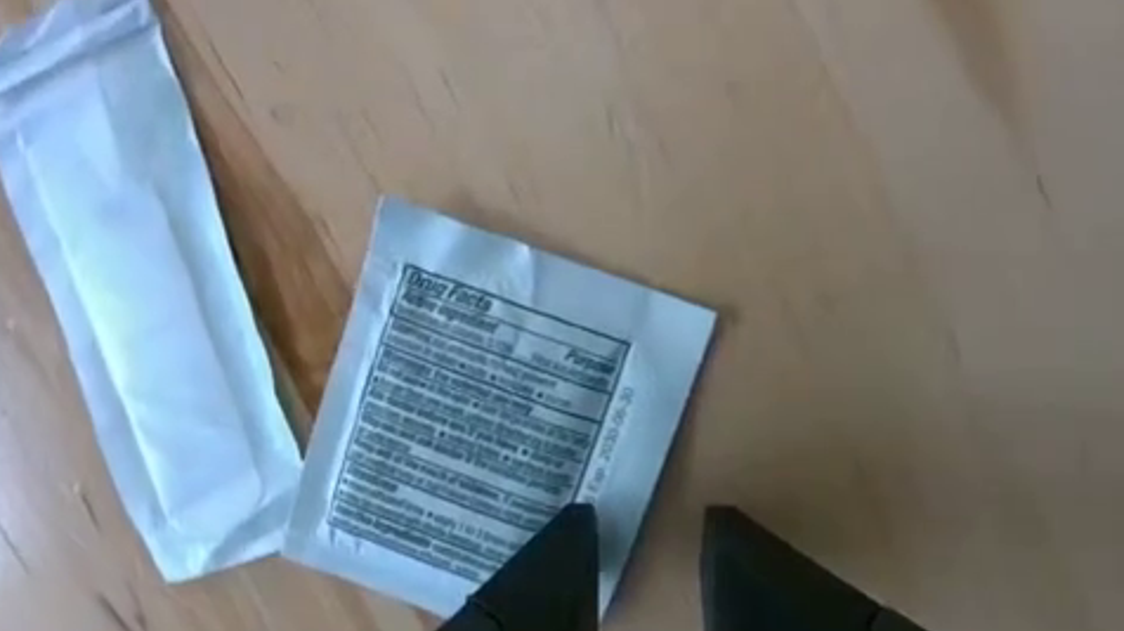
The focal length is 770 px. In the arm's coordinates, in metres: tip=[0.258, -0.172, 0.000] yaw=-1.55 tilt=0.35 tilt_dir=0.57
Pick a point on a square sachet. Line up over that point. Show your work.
Square sachet: pixel (497, 421)
Going straight down, the gripper lands at: (660, 551)
Gap right in the image ~ -0.024 m
Gap up in the image ~ 0.018 m
Image right, in the arm's axes = (cos(yaw), sin(yaw)) = (cos(-1.55), sin(-1.55)) = (0.021, -1.000)
Image up, in the arm's axes = (-sin(yaw), cos(yaw)) = (1.000, 0.021)
Move = gap right * image right + gap up * image up = -0.024 * (0.021, -1.000) + 0.018 * (1.000, 0.021) = (0.017, 0.024) m
Target = tip + move = (0.258, -0.172) + (0.017, 0.024) = (0.275, -0.148) m
Distance to move = sqrt(0.017**2 + 0.024**2) = 0.029 m
Already lined up (within 0.02 m)? 0.029 >= 0.02, so no
